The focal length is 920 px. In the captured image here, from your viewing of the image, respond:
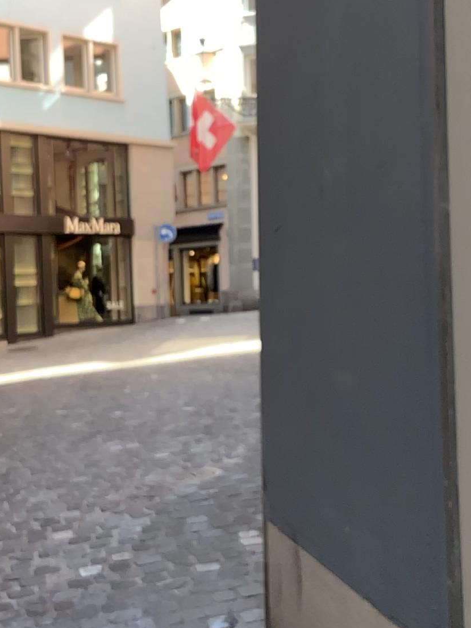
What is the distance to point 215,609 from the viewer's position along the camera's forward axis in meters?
3.01

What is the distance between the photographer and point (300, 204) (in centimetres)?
221

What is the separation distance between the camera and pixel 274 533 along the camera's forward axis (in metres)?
2.53

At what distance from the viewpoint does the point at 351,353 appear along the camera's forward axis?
1935 mm

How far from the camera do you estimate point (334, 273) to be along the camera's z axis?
201 cm

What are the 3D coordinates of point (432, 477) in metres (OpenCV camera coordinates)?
(0.34, 0.28, 1.60)

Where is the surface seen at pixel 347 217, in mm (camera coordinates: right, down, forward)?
(232, -201, 1921)

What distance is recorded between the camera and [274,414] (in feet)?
8.10

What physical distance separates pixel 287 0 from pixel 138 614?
1971 mm

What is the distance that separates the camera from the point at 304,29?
213 centimetres

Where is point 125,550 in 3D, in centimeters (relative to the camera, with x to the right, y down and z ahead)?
(-44, 94, 368)

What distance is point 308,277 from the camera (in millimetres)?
2184

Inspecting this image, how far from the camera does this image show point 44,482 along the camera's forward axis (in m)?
4.89
